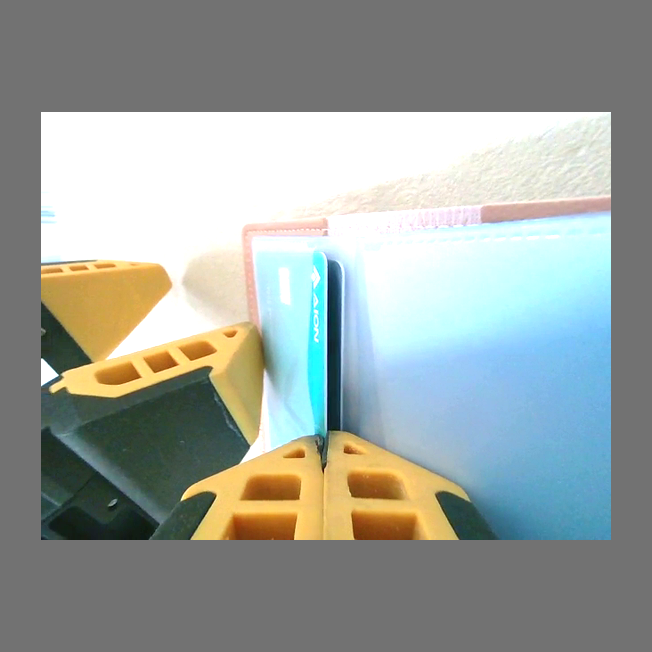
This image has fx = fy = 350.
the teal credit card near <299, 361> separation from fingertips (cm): 2.8
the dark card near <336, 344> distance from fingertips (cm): 2.9
